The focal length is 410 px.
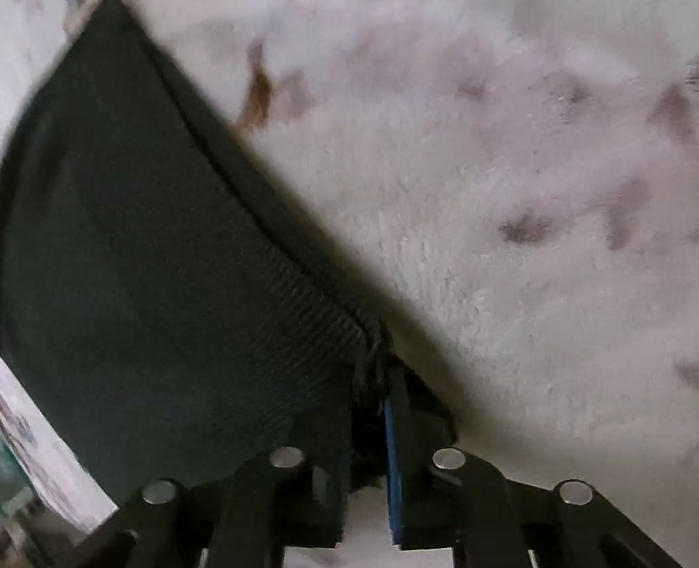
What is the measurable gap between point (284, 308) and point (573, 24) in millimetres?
119

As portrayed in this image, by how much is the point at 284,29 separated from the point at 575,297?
0.120 meters

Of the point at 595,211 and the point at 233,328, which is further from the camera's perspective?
the point at 233,328

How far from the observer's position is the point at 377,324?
0.119m

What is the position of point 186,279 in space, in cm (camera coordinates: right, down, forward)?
(-6.1, -0.1, 14.6)

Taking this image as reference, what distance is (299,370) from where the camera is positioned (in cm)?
13.3

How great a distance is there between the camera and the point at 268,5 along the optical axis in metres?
0.113

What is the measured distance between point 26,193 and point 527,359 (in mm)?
268

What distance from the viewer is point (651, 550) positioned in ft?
0.155

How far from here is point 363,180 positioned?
11.6cm

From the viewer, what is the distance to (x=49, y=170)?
17.1 centimetres

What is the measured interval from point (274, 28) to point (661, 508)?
0.724ft

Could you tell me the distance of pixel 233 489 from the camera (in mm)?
70

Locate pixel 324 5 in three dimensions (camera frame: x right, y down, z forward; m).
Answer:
(-0.009, -0.085, 0.106)

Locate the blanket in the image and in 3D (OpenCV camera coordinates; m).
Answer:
(539,153), at (0.048, -0.033, 0.091)

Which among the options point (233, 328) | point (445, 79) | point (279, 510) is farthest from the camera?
point (233, 328)

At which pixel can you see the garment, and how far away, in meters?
(139, 246), 0.152 meters

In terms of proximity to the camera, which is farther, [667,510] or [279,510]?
[667,510]

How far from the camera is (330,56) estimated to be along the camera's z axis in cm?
10.9
